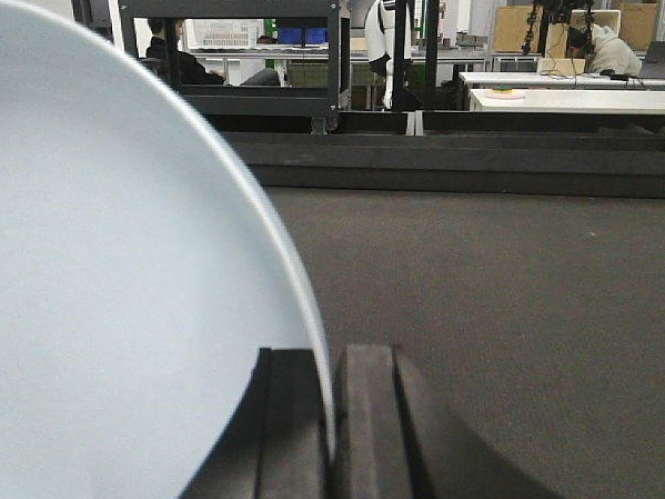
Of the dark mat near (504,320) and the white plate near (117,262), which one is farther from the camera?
dark mat
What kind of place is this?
An indoor workshop or lab
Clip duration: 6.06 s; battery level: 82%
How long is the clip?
The clip lasts 6.06 s.
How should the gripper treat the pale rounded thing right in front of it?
Hold it gently by its edge and keep it steady, since it could be fragile.
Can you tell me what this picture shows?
A smooth, pale, rounded object looms close to the camera beside dark gripper fingers over a dark grey surface, with people and workbenches in the background.
